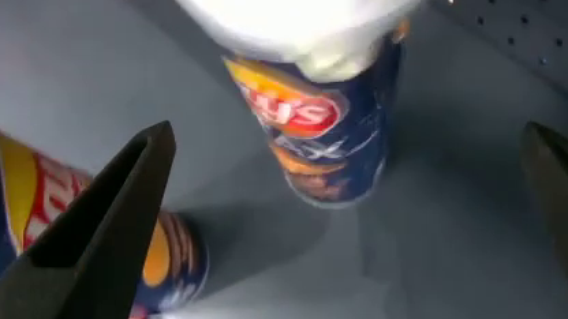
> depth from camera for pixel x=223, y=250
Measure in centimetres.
It's 28.6 cm away.
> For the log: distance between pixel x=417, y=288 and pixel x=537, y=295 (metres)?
About 0.071 m apart.
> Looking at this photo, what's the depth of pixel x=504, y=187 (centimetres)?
27.5 cm or so.
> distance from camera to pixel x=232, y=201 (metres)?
About 0.295 m from the camera.
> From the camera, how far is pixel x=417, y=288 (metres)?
Close to 0.265 m.
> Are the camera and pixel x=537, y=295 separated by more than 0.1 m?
yes
